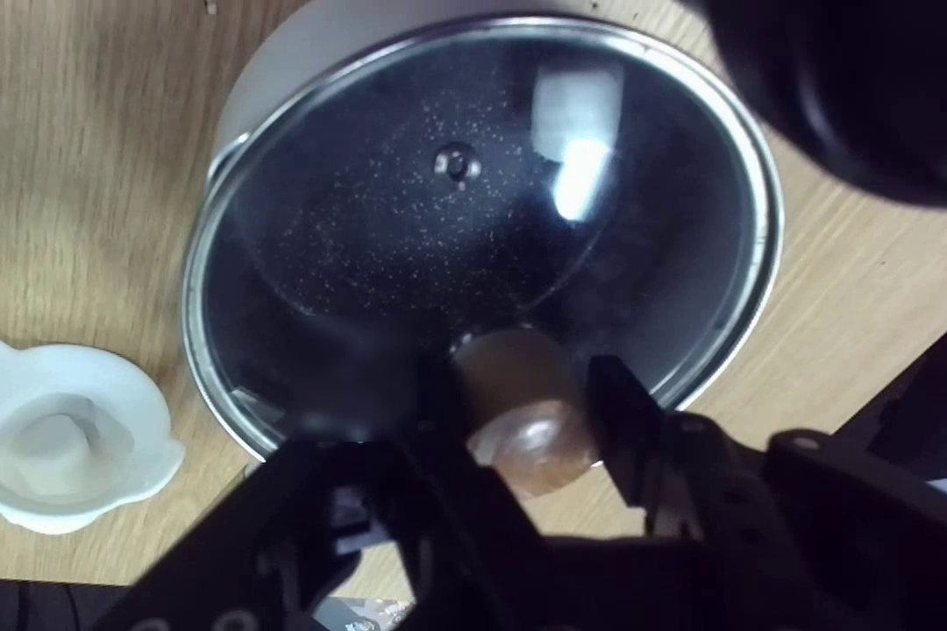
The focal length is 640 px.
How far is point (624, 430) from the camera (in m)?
0.142
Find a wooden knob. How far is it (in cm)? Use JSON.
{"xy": [530, 439], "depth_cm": 15.1}
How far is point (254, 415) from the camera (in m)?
0.188
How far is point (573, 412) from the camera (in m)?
0.152
